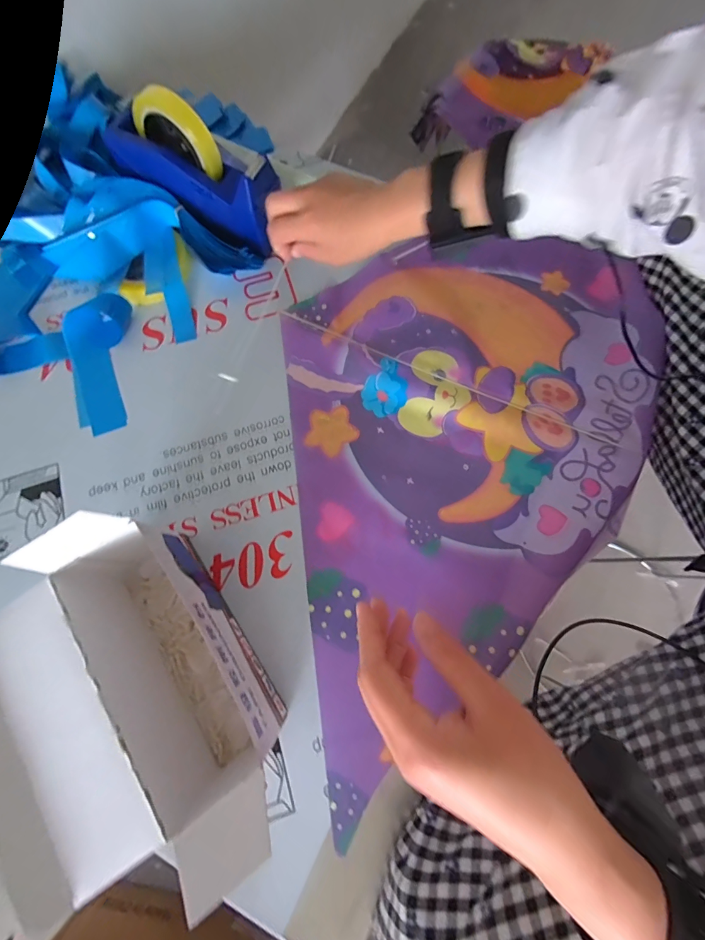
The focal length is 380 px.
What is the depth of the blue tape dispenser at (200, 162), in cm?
46.3
